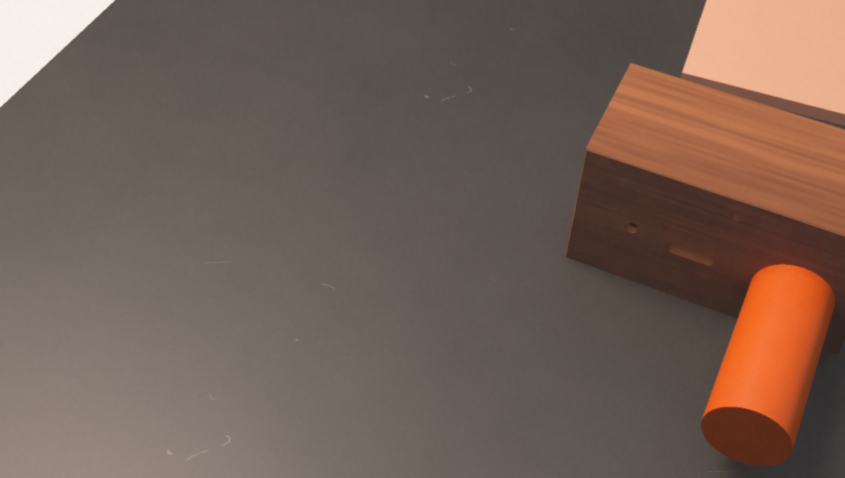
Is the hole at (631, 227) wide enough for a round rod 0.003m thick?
Yes.
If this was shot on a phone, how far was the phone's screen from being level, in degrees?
41
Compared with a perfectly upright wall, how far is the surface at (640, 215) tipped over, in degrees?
0
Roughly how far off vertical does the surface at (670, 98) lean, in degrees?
90
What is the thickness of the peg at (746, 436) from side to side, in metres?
0.028
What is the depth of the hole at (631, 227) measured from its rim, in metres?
0.003
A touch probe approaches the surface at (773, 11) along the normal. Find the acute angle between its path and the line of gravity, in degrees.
0
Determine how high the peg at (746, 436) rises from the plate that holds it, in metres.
0.062
